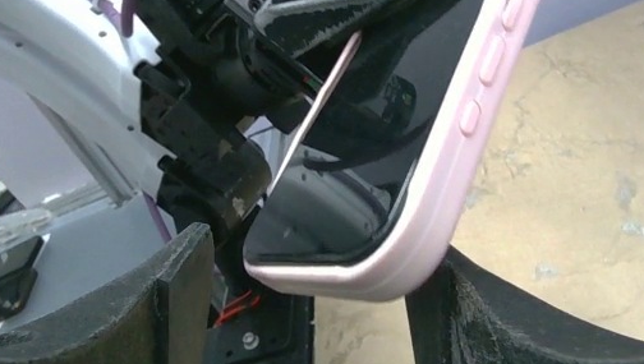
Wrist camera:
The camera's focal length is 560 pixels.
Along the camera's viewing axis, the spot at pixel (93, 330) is 3.0 in out.
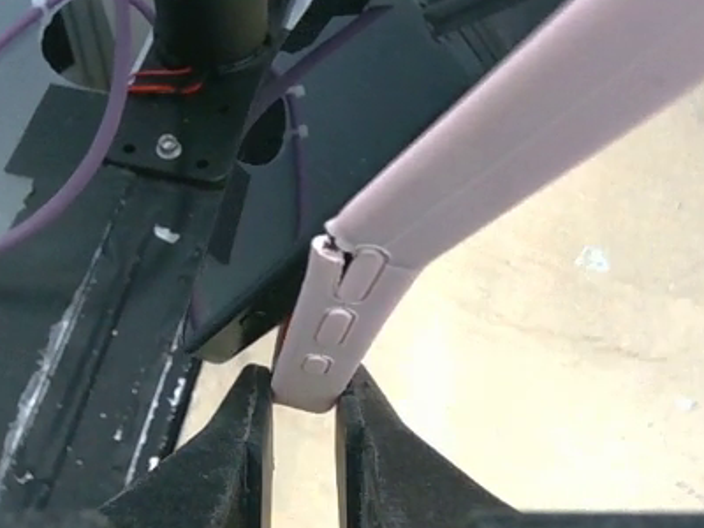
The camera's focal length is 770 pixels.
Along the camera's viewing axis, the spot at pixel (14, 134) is 16.1 in out.
